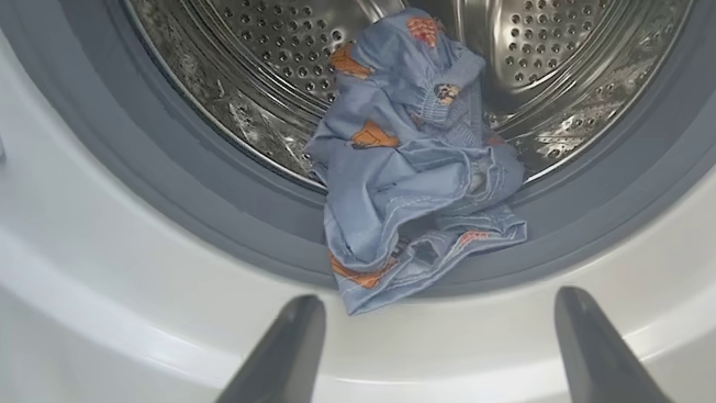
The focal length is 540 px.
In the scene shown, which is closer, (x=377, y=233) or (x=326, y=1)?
(x=377, y=233)

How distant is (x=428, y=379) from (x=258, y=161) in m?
0.174

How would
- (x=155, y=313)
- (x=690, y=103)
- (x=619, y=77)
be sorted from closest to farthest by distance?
(x=690, y=103) → (x=155, y=313) → (x=619, y=77)

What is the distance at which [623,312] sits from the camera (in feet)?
0.967

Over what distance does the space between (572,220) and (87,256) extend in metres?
0.251

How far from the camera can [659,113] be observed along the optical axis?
266 millimetres

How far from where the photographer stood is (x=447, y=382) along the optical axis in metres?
0.327

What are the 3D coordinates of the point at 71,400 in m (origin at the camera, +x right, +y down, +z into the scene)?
(-0.165, 0.116, 0.330)

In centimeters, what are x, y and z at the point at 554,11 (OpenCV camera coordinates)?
(21.2, -20.9, 57.6)

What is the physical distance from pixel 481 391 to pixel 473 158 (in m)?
0.146

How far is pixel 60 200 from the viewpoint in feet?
0.918

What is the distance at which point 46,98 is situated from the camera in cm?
25.1

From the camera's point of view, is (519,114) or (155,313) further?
(519,114)

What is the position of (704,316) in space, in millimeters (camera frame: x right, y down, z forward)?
(198, 66, 277)

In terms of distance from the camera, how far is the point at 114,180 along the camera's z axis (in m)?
0.274

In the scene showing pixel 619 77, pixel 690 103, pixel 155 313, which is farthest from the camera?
pixel 619 77

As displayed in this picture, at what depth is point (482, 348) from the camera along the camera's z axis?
317mm

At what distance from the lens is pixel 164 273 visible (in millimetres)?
300

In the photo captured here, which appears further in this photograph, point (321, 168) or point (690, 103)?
point (321, 168)

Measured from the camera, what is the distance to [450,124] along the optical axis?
0.333m

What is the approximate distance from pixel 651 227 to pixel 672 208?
15mm

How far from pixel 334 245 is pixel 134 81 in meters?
0.124

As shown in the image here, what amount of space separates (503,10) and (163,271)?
446 millimetres
